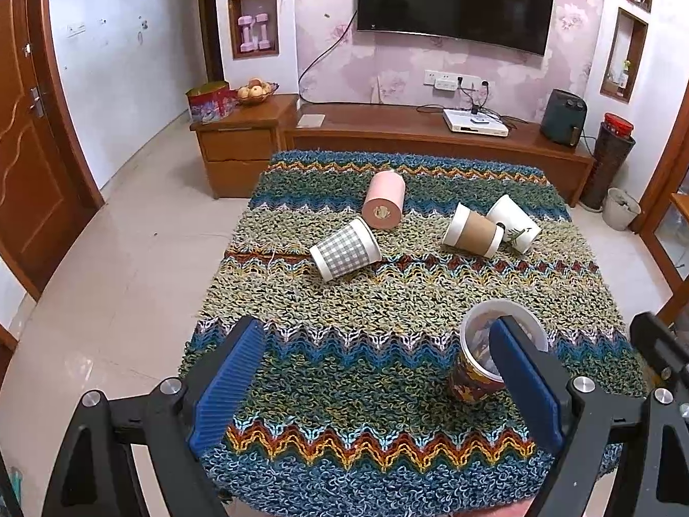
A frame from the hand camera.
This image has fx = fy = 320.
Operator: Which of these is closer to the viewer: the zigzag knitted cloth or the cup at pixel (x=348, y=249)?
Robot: zigzag knitted cloth
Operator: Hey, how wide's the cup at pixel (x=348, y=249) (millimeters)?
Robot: 58
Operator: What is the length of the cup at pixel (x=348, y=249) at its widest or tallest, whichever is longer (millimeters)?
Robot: 85
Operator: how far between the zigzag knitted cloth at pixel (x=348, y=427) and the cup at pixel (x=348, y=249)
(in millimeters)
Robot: 225
